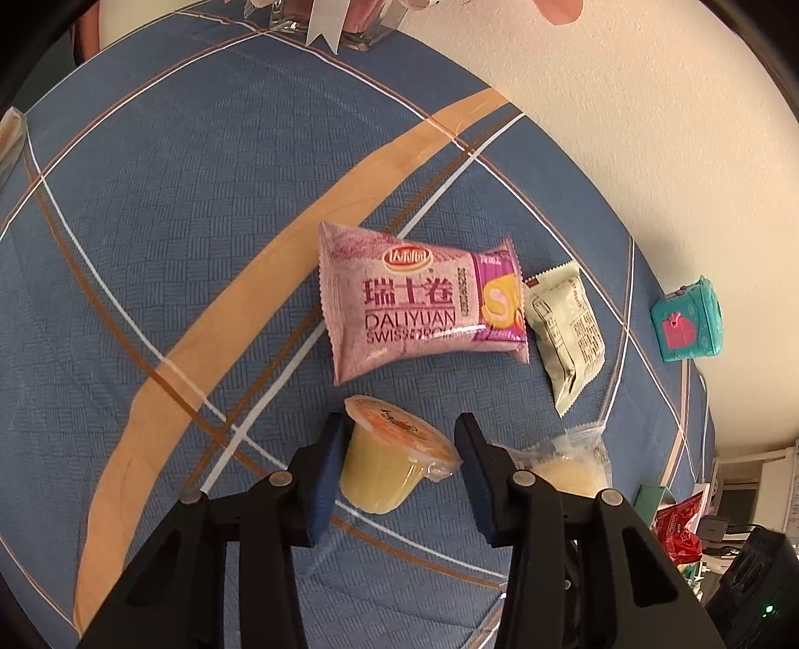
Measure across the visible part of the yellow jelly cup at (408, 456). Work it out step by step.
Physical span ≈ 4.1 cm
Opposite edges: (346, 453), (460, 460)
Span in pixels = sqrt((460 - 346)^2 + (460 - 453)^2) = 114 px
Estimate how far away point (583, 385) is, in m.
0.18
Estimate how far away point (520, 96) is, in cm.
23.3
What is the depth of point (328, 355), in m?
0.13
